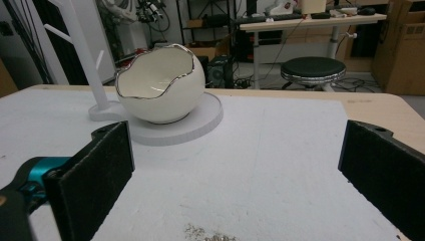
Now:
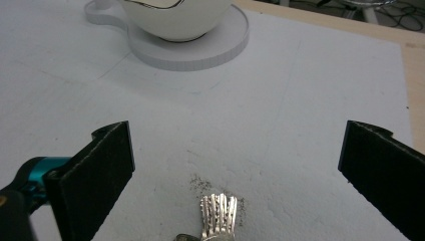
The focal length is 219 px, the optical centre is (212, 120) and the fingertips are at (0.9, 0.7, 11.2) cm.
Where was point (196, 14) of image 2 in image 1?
[178, 99]
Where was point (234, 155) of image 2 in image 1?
[221, 202]
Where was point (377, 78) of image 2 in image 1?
[329, 126]
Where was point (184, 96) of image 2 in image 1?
[174, 163]
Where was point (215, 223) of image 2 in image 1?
out of view
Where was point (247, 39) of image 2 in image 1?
[221, 114]
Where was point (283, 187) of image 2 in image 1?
[268, 221]
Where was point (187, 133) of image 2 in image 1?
[179, 191]
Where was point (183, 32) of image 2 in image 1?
[170, 114]
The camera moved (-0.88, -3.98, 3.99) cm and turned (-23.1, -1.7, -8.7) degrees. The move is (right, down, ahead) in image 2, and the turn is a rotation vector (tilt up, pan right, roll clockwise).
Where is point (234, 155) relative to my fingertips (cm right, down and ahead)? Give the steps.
Match in image 1: (221, 202)
Lens distortion: small
Corrected for the turn = (221, 202) rotated by (23.1, 1.7, 8.7) degrees = (222, 111)
Shift in y = 111 - 155 = -44 px
Pixels from centre = 111 - 120 = -9 px
Depth = (focal length × move down - pixels from centre × move ahead) / shift = (219 × (-3.98) - (-9) × 3.99) / (-44) = (-871.62 - (-35.91)) / (-44) = -835.71 / (-44) = 19.0 cm
Right of the camera = (x - centre x) × depth / focal length = (234 - 212) × 19.0 / 219 = 1.9 cm
Down from the camera = (y - centre y) × depth / focal length = (155 - 120) × 19.0 / 219 = 3.0 cm
From the fingertips = (right, down, depth) - fingertips = (1.9, 3.0, 19.0) - (0.9, 0.7, 11.2) = (1.0, 2.3, 7.8) cm
Would the fingertips close on that exact spot? no
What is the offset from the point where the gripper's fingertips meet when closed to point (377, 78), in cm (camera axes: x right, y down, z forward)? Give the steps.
Match in image 1: (329, 126)
Lens distortion: small
Corrected for the turn = (329, 126) rotated by (23.1, 1.7, 8.7) degrees = (349, 54)
Shift in x = 349 - 377 = -28 px
Pixels from centre = 349 - 212 = 137 px
Depth = (focal length × move right - pixels from centre × move ahead) / shift = (219 × (-0.88) - 137 × 3.99) / (-28) = (-192.72 - 546.63) / (-28) = -739.35 / (-28) = 26.4 cm
Right of the camera ≈ 20.2 cm
Down from the camera ≈ -5.1 cm
From the fingertips = (right, down, depth) - fingertips = (20.2, -5.1, 26.4) - (0.9, 0.7, 11.2) = (19.3, -5.8, 15.2) cm
Would the fingertips close on that exact spot? no
